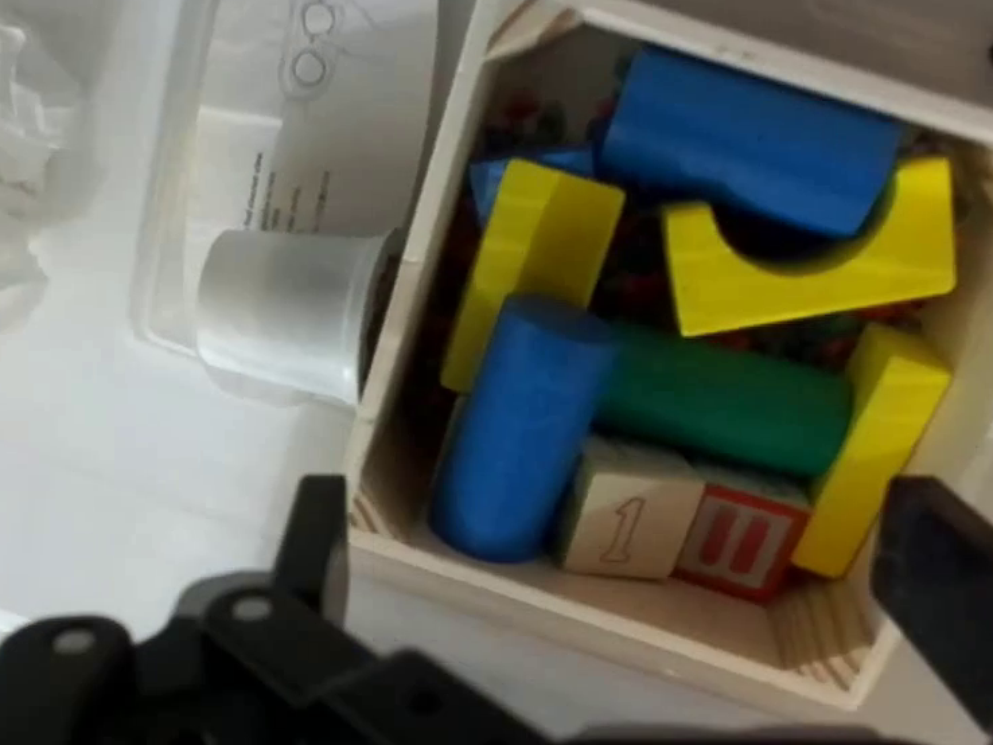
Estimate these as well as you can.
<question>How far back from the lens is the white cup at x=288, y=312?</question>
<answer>about 24.3 cm</answer>
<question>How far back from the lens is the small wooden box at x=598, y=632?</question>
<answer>about 23.6 cm</answer>
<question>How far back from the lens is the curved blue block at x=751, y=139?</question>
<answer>about 21.9 cm</answer>
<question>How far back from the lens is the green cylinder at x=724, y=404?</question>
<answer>about 24.2 cm</answer>
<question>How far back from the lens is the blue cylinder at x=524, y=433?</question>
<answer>about 22.6 cm</answer>
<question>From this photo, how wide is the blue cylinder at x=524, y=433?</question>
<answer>about 2.9 cm</answer>
